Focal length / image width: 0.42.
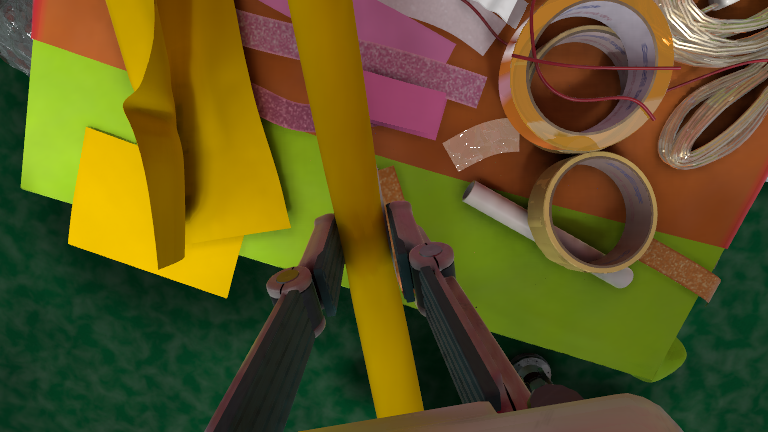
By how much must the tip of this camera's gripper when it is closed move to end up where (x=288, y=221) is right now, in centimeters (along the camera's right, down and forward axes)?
(-6.6, -0.9, 9.3)

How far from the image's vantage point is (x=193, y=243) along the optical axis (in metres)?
0.285

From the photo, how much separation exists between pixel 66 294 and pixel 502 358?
1.053m

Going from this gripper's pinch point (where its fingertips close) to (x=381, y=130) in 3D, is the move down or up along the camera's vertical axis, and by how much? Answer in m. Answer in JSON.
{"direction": "up", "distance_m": 0.080}

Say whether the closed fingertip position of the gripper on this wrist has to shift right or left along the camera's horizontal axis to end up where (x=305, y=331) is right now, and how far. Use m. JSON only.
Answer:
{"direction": "left", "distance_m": 0.019}

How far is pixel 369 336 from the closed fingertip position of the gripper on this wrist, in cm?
5.2

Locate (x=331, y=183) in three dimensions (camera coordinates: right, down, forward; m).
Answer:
(-0.026, -0.016, 0.166)

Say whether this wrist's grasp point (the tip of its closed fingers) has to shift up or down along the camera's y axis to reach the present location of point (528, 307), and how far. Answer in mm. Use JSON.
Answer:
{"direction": "down", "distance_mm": 66}

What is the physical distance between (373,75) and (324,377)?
760 millimetres

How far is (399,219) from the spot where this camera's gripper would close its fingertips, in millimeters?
24

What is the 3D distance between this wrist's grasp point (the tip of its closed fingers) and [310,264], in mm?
41

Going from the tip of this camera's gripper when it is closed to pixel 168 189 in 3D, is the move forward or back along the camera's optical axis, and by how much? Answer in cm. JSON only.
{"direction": "forward", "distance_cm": 3.6}

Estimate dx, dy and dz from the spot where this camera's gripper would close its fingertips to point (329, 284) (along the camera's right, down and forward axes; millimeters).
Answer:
(-13, 15, -36)

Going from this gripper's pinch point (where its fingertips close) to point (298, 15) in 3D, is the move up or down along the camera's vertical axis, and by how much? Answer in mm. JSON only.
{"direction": "up", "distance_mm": 104}

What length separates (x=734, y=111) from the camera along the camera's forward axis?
25.2cm

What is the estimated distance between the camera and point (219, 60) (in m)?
0.248

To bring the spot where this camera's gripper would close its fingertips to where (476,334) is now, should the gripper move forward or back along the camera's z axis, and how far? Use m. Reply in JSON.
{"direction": "back", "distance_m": 0.086}

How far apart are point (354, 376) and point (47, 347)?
751 mm

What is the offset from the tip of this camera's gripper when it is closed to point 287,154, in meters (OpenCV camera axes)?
(-0.069, -0.063, 0.099)

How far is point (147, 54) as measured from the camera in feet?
0.758
